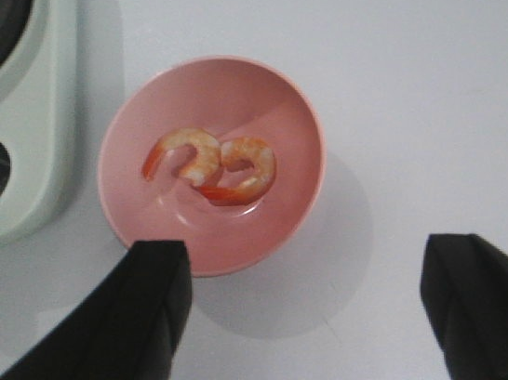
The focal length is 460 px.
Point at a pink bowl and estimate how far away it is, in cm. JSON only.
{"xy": [233, 97], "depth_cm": 30.2}
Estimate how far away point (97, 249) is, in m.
0.313
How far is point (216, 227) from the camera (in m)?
0.298
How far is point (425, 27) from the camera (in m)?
0.347
